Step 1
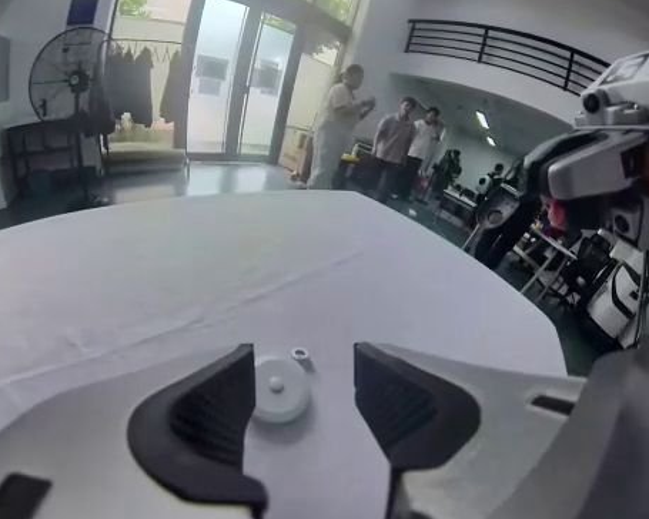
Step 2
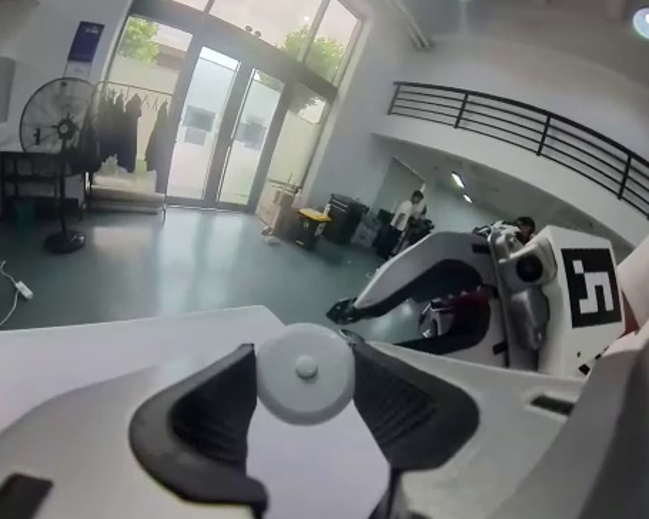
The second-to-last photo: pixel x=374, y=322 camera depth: 23.8 centimetres
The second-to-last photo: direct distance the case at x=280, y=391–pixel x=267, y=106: 396.0 centimetres
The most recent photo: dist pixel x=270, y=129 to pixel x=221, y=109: 93.7 centimetres
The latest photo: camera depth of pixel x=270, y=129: 330.1 centimetres
